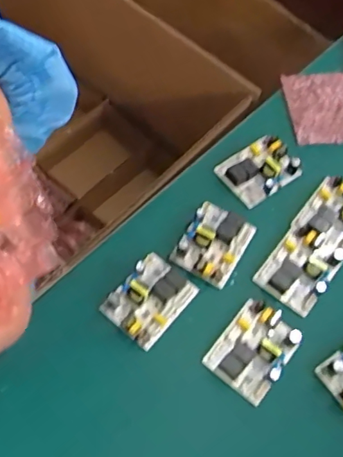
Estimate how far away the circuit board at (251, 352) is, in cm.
47.7
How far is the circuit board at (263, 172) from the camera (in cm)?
57.5
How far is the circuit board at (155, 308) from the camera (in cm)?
49.5
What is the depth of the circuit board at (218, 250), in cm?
52.9
